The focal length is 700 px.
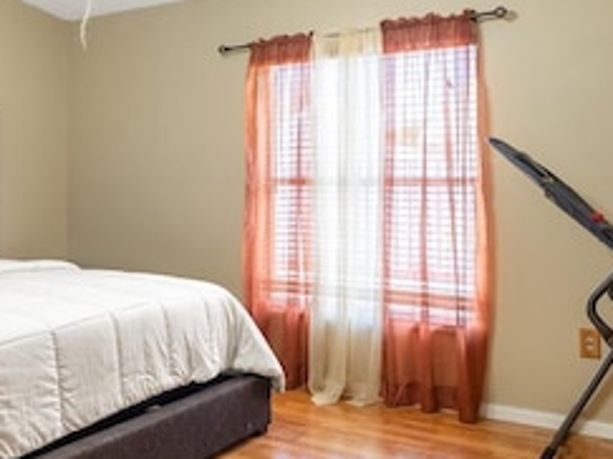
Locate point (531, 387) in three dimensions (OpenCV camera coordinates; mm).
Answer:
(920, 654, 3204)

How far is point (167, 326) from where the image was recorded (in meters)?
2.47

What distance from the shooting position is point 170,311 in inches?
98.6

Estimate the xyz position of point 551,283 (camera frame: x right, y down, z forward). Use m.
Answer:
(0.99, 0.21, 3.13)

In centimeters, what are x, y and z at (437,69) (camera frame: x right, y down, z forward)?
(57, -73, 321)

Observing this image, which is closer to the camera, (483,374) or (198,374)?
(198,374)

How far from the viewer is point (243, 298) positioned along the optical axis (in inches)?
147

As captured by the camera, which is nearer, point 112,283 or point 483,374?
point 112,283

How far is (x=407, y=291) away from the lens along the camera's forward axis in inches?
132

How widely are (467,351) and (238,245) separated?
1.28 m

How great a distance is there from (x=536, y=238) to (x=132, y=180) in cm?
222

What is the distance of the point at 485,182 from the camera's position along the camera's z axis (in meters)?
3.17

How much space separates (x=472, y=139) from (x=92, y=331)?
1865 millimetres

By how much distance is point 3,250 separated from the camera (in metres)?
3.86

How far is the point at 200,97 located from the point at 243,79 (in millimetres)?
284

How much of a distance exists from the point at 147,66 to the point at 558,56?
2170 mm

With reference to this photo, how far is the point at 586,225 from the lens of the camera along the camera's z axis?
108 inches

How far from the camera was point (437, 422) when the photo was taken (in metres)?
3.25

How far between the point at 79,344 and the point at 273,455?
103cm

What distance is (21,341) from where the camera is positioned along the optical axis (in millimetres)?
1895
